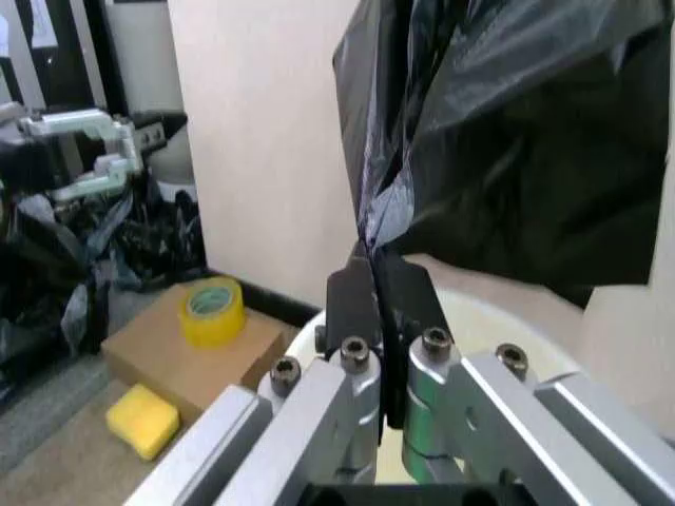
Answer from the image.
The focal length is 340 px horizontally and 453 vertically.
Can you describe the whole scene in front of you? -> My gripper is closed on a black plastic bag, holding it up above a round, pale surface. To the left, a roll of yellow tape sits on a cardboard box with a yellow sponge nearby. Further back on the left, there is more black plastic beside some metal, mechanical-looking parts.
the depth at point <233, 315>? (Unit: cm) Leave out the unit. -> 65.7
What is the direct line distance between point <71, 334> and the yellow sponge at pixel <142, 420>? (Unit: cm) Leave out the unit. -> 22.6
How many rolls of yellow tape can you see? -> One.
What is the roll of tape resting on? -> A brown cardboard box.
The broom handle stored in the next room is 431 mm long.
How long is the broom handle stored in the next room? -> The broom handle is 431 mm long.
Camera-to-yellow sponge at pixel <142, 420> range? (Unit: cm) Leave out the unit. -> 56.3
